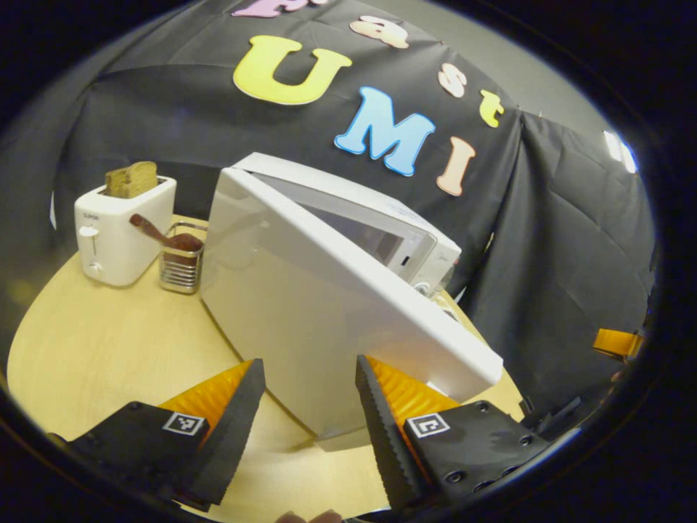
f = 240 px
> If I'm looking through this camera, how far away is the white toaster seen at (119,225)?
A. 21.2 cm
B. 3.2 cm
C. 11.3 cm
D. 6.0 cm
A. 21.2 cm
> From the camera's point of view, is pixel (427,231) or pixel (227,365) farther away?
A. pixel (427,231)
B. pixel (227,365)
A. pixel (427,231)
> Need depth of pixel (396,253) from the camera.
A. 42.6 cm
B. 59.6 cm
A. 42.6 cm
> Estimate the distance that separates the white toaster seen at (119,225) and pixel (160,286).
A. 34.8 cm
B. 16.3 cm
B. 16.3 cm
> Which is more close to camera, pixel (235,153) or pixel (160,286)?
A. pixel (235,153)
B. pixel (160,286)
B. pixel (160,286)
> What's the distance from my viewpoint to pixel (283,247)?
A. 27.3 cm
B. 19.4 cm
B. 19.4 cm
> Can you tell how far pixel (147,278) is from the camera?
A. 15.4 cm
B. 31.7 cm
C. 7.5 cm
B. 31.7 cm
